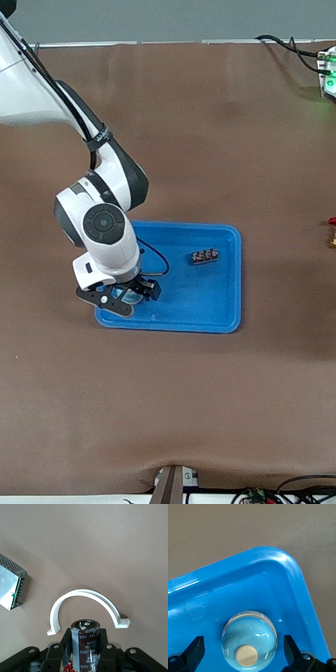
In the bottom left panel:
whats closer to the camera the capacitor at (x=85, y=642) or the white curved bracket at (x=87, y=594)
Going with the capacitor.
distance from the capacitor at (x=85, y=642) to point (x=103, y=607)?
roughly 16.6 cm
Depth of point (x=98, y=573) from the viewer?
About 27.4 cm from the camera.
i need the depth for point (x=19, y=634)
Looks like 41.0 cm.
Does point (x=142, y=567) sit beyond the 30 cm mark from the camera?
Nope
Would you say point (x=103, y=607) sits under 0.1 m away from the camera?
Nope
